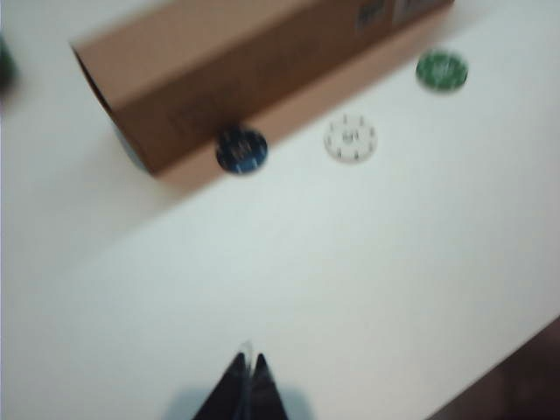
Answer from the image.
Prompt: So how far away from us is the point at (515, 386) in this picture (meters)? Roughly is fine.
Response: approx. 0.22 meters

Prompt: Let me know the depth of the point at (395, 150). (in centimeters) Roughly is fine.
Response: approx. 28 centimeters

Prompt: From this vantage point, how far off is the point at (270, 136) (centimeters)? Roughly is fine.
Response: approx. 29 centimeters

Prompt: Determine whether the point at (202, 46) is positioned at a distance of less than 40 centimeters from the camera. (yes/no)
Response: yes

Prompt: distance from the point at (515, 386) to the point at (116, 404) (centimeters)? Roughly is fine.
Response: approx. 22 centimeters

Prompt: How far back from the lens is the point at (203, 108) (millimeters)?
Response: approx. 265 millimeters

